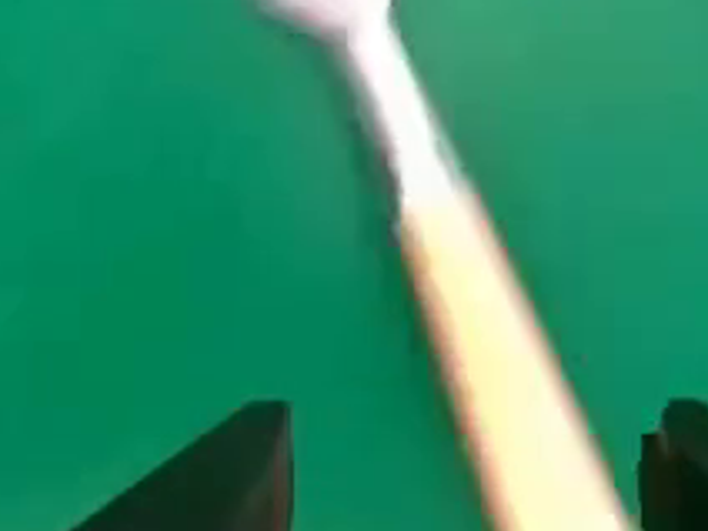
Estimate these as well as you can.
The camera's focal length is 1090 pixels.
How far away from the viewer does the point at (x=579, y=265) sit, in m? Round it. 0.17
What depth does the camera see the point at (x=559, y=515) at, in m? Round it. 0.17
From this vantage point, how far off is the point at (x=168, y=399), in m? Round it. 0.16
Depth estimate for the point at (x=75, y=348), please. Give it in m. Round it. 0.16
What distance separates the point at (x=439, y=345) from the camera, in m? Round it. 0.17
Next, the distance between the point at (x=168, y=399) and the point at (x=439, y=345). Give it in m. Round it. 0.04
